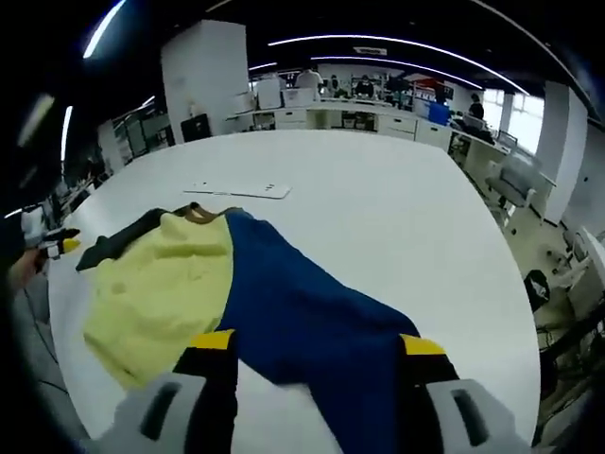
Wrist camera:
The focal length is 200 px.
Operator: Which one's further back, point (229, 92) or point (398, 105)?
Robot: point (398, 105)
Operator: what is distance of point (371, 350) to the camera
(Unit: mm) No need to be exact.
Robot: 143
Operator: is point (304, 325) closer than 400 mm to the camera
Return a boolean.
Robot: True
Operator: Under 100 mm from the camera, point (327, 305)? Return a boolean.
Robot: False
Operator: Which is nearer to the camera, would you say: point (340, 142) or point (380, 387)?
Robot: point (380, 387)
